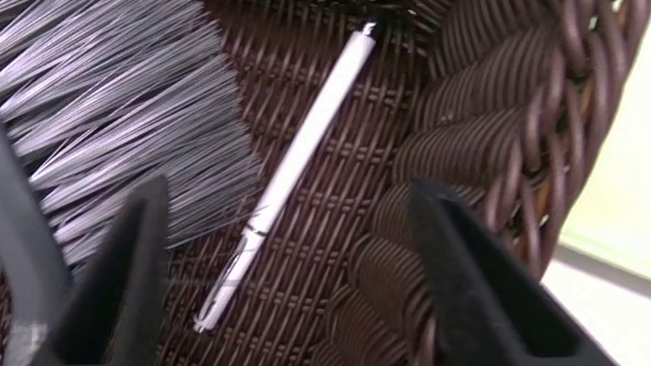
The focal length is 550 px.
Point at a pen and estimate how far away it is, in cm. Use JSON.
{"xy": [290, 177], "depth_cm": 21.8}
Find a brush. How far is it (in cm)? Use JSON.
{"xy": [89, 66], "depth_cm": 12.9}
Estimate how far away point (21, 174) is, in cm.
12.5
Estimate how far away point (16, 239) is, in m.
0.13
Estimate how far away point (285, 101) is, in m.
0.22
